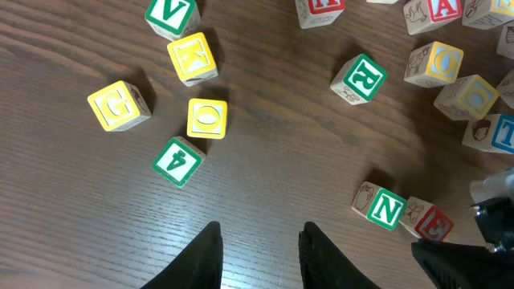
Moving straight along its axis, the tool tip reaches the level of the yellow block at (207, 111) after 12.4 cm.
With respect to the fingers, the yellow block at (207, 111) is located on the left.
